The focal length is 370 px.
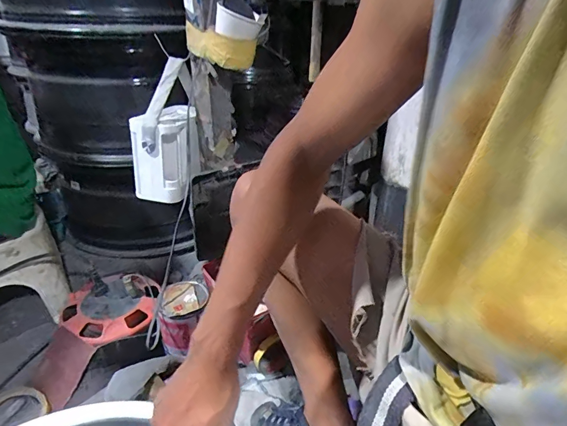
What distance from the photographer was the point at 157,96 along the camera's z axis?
670 mm

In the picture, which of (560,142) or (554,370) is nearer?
(560,142)

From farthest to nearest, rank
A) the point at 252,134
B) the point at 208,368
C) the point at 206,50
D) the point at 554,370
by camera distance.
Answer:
the point at 252,134 → the point at 206,50 → the point at 208,368 → the point at 554,370

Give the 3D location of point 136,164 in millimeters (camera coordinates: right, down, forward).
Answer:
(-271, -90, 692)

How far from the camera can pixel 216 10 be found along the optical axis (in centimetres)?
64.0

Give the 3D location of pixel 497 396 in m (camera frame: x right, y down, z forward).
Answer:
(0.141, 0.121, 0.247)

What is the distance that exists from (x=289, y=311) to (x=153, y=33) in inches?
23.21

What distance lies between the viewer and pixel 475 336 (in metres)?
0.247

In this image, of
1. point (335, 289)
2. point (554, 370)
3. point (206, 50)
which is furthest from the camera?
point (206, 50)

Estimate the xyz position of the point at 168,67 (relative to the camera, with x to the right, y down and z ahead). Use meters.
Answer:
(-0.208, -0.263, 0.676)

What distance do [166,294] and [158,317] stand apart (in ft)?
0.150

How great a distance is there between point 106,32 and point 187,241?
0.571 metres

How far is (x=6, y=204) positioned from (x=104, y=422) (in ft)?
1.471

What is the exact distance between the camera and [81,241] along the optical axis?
1.069 metres

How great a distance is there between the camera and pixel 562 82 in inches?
6.69

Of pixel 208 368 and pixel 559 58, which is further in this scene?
pixel 208 368

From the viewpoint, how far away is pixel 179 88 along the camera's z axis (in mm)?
717

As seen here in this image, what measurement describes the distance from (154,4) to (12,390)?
2.407 feet

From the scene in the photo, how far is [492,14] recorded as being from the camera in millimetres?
193

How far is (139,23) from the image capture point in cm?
70.0

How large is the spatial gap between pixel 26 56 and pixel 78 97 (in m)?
0.149

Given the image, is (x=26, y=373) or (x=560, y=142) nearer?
(x=560, y=142)

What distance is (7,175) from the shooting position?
2.142 feet
